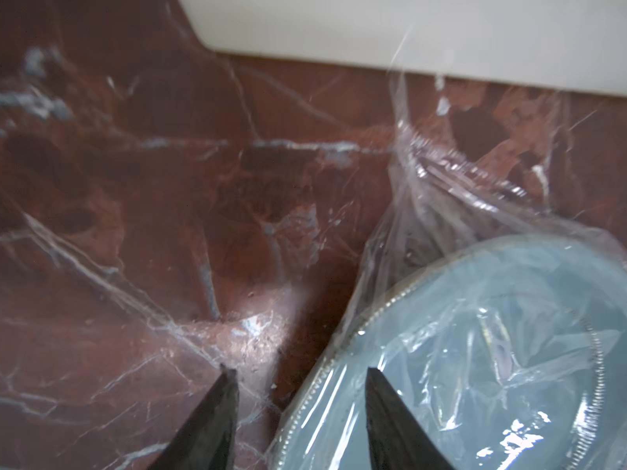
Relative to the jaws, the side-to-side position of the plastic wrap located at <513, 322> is 106 mm to the right.
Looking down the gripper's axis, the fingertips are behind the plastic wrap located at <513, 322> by 37 mm.
